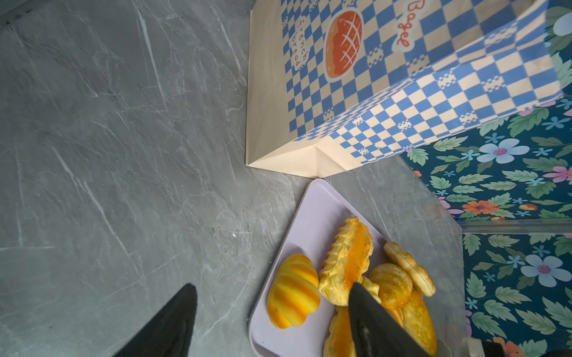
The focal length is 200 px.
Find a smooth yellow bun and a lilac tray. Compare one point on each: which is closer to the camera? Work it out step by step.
Smooth yellow bun: at (293, 301), depth ≈ 25.2 cm
Lilac tray: at (324, 208), depth ≈ 37.9 cm
Compare the depths: 25.2 < 37.9
Answer: smooth yellow bun
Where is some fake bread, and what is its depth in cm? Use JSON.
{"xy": [398, 255], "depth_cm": 41.0}
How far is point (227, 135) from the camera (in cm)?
29.9
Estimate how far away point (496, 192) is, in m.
0.618
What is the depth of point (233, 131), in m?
0.306
